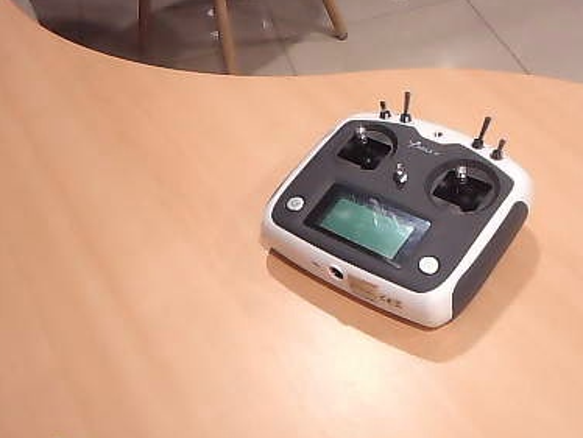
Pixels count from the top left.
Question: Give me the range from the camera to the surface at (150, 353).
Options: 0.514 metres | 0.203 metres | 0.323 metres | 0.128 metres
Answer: 0.514 metres

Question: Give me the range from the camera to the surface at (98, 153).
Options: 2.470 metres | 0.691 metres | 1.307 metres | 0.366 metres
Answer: 0.691 metres

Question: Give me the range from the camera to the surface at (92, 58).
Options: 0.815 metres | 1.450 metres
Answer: 0.815 metres

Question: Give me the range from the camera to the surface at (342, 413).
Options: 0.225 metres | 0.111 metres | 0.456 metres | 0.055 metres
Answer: 0.456 metres

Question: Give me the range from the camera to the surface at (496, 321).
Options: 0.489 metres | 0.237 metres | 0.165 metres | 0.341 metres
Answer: 0.489 metres

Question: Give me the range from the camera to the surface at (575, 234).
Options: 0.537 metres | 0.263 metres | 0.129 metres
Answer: 0.537 metres

